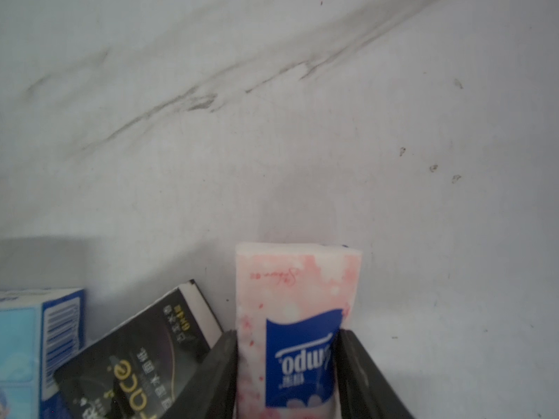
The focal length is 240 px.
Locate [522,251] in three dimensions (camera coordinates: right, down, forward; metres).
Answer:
(0.124, 0.020, 0.115)

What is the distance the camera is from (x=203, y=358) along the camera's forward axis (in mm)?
98

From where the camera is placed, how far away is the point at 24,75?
0.129m

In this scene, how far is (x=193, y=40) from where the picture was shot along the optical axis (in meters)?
0.127

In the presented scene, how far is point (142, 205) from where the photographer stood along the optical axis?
0.123 meters

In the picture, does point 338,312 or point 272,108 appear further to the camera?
point 272,108

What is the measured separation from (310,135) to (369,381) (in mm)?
100

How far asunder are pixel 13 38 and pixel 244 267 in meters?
0.173

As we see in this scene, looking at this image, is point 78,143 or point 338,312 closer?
point 338,312

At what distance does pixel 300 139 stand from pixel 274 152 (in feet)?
0.049

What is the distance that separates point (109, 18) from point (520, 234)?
9.46 inches

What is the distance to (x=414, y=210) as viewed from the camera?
0.118 metres

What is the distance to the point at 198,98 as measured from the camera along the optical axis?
0.125 meters

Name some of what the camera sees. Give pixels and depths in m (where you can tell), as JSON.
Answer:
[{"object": "light blue packet", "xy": [6, 344]}, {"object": "pink tissue packet", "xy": [296, 287], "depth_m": 0.081}, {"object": "black packet", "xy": [135, 358], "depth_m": 0.099}, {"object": "marble table", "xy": [470, 217], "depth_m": 0.117}]

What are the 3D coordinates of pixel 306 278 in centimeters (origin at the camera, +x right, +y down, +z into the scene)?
(0.9, 2.2, 8.1)

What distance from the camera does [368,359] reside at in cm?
7.6

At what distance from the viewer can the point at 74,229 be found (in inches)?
4.85
